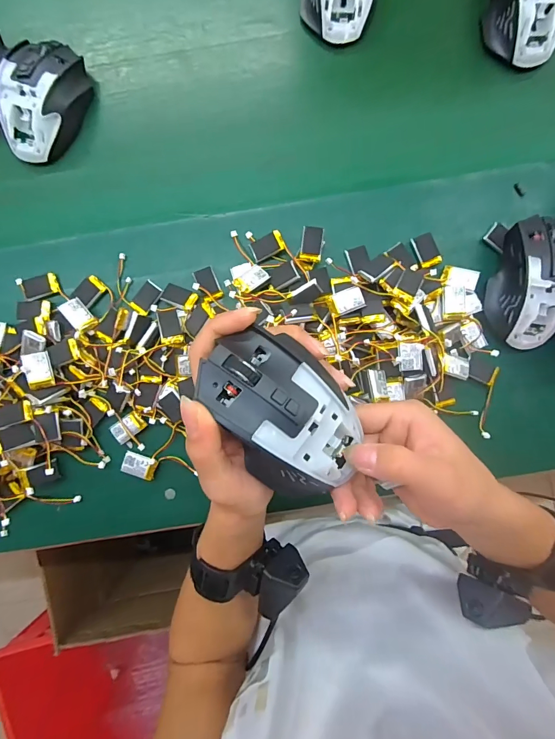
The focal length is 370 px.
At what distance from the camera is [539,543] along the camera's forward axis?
0.263m

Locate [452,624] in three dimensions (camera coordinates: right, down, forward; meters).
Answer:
(0.145, 0.213, 0.307)

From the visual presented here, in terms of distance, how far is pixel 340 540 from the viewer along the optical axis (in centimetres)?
42.3

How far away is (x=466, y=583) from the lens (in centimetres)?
28.9

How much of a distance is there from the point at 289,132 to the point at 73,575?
2.719 ft

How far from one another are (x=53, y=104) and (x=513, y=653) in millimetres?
603

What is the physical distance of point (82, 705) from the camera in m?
0.961

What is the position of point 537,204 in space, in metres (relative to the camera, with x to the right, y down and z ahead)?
(0.254, -0.161, 0.360)

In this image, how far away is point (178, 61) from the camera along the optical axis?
1.239 feet

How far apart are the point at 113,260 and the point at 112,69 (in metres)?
0.206

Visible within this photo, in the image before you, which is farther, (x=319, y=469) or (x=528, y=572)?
(x=528, y=572)

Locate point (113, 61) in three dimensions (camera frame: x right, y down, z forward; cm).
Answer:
(-17.1, -32.3, 38.5)

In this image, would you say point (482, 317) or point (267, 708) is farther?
point (482, 317)

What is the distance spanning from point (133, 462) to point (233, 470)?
0.184 meters

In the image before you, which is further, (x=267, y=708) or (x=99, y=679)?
(x=99, y=679)

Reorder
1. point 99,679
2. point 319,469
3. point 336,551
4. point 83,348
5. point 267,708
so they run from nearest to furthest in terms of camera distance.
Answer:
point 319,469
point 267,708
point 83,348
point 336,551
point 99,679

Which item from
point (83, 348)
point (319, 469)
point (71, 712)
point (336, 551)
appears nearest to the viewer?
point (319, 469)

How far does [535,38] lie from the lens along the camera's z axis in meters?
0.361

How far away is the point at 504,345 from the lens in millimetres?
350

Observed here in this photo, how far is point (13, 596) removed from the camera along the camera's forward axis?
1.213 m

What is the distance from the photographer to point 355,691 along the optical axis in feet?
0.890

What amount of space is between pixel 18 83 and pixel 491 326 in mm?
500

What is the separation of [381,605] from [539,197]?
422 mm
